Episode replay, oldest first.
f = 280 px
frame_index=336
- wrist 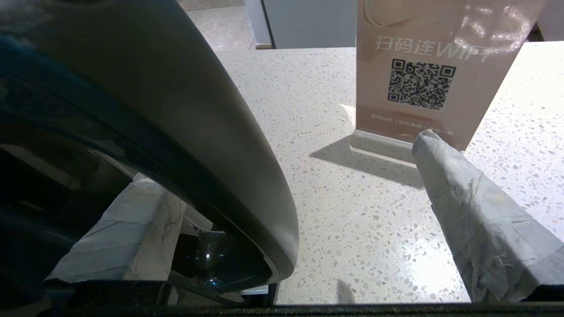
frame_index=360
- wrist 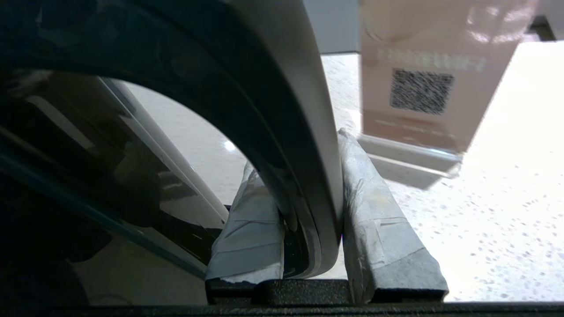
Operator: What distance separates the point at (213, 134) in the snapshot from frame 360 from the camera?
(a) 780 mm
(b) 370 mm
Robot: b
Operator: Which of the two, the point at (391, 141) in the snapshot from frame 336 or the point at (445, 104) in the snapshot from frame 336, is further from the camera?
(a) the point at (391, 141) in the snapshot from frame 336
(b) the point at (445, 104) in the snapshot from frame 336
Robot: a
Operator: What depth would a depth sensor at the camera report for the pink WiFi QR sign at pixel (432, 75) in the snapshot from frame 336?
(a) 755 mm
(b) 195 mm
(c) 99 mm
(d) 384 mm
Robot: b
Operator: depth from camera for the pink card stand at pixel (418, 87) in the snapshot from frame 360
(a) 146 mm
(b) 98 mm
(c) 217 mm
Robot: c
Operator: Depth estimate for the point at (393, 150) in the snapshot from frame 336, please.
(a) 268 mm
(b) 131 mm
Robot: a
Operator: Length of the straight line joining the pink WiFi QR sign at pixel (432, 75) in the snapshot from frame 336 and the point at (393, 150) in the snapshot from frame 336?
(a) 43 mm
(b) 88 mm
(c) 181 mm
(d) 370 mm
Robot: b
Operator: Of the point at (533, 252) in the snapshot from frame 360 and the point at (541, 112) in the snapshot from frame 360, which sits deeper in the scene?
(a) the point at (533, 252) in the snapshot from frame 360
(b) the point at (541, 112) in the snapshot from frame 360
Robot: b
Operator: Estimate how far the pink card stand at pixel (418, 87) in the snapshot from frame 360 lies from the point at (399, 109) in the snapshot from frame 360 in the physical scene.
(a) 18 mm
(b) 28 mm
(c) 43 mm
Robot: b
